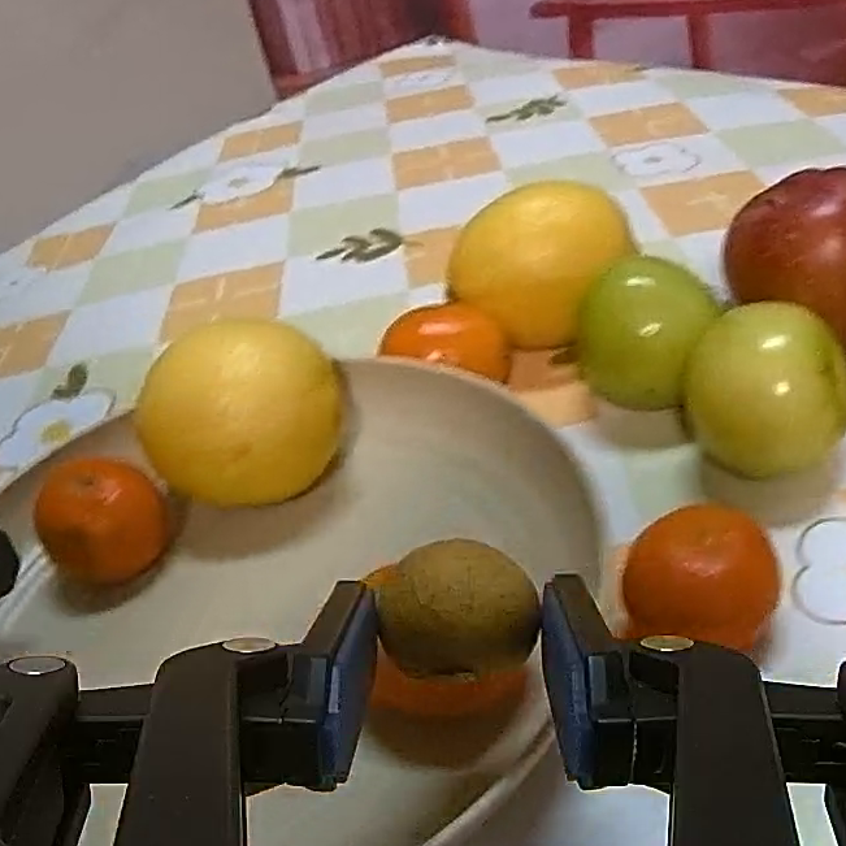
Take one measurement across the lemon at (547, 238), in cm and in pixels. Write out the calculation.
Actual span ≈ 5.3 cm
Edge pixels: (495, 316), (584, 184)
Apparent span = √((584 - 495)² + (316 - 184)²) = 159 px
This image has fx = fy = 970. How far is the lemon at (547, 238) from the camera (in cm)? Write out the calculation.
Depth = focal length · actual span / apparent span = 970 · 5.3 / 159 = 32.3 cm
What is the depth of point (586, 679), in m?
0.108
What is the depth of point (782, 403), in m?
0.236
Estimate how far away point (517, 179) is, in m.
0.467
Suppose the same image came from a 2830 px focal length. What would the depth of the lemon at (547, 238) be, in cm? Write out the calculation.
Depth = focal length · actual span / apparent span = 2830 · 5.3 / 159 = 94.3 cm
